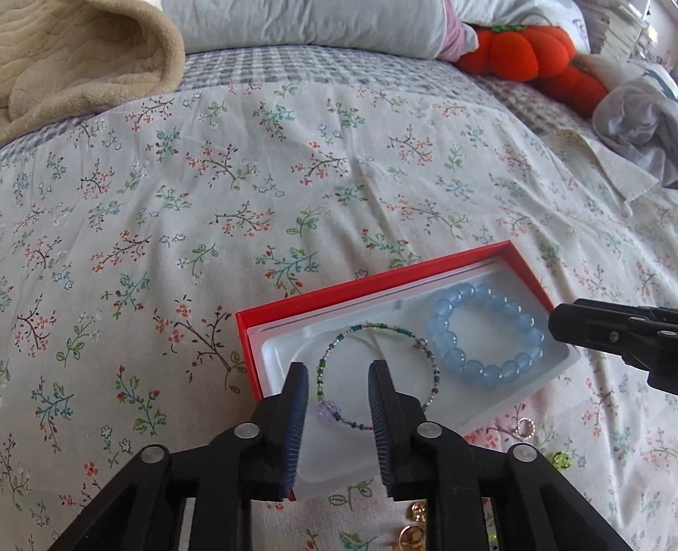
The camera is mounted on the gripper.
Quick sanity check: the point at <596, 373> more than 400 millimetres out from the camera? No
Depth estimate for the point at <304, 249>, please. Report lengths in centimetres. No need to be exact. 24
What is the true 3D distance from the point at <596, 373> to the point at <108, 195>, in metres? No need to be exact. 0.53
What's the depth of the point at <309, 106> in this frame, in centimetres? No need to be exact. 32
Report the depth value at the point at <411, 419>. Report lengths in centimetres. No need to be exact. 8
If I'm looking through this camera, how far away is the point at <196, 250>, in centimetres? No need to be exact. 23
